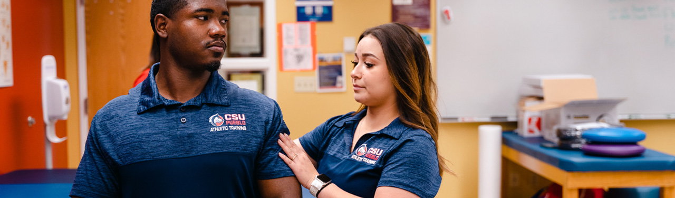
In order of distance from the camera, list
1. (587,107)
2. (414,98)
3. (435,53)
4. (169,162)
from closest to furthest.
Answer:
(169,162) < (414,98) < (587,107) < (435,53)

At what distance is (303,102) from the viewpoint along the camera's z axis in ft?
11.1

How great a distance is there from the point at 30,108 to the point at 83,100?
2.10ft

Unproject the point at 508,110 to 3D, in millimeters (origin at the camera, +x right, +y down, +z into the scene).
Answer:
(1250, 85, 3414)

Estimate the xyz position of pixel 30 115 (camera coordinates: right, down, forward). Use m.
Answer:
(-1.76, 0.09, 2.67)

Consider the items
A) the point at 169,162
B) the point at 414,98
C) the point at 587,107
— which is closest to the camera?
the point at 169,162

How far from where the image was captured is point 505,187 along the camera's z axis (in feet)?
11.3

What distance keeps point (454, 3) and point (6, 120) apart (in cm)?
281

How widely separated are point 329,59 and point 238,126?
7.63 feet

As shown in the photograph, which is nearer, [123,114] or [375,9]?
[123,114]

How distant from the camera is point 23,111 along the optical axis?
259 centimetres

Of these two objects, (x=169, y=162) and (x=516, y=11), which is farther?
(x=516, y=11)

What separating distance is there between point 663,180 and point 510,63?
124cm

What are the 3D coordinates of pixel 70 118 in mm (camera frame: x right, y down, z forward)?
(-1880, 137, 3289)

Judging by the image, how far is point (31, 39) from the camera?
267 centimetres

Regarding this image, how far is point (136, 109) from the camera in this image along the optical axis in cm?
104

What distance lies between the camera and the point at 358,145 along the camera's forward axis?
55.2 inches

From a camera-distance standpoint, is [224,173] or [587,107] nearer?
[224,173]

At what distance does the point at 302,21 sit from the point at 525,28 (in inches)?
63.1

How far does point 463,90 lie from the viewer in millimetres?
3395

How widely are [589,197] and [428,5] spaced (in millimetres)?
1617

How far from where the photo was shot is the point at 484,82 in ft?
11.1

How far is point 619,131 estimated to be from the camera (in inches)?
96.2
